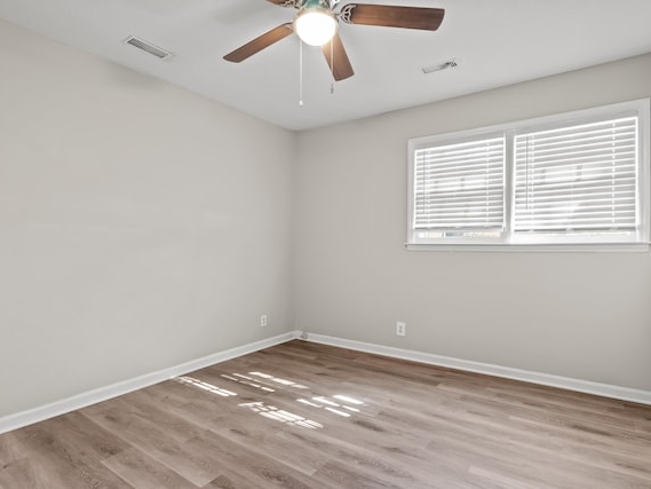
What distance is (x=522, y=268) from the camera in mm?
3263

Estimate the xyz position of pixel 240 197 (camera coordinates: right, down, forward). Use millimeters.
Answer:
(-918, -509, 3992)

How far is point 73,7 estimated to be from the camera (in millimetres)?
2226

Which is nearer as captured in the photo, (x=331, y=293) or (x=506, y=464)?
(x=506, y=464)

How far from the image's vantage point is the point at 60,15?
7.54 ft

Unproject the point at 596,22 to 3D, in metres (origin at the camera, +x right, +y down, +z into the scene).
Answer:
(1.74, -1.42, 2.40)

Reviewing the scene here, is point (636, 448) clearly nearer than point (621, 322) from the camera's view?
Yes

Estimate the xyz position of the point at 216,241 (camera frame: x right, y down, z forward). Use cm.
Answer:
(-110, -4, 373)

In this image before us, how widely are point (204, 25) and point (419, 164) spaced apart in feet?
7.67

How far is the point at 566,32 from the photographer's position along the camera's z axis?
8.24 ft

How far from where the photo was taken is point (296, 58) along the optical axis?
9.34ft

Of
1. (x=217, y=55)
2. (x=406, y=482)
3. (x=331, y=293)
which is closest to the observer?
(x=406, y=482)

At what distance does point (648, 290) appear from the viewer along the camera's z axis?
110 inches

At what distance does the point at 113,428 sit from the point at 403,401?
2.00m

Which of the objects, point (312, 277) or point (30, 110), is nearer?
point (30, 110)

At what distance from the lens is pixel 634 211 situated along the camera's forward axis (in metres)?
2.84

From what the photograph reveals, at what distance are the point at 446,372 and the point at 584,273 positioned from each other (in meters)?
1.42

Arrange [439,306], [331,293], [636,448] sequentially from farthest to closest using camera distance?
[331,293] → [439,306] → [636,448]

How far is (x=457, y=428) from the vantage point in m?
2.41

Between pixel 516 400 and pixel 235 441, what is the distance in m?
2.10

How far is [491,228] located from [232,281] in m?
2.61

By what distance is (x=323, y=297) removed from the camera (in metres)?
4.48

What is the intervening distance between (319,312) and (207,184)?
6.53ft
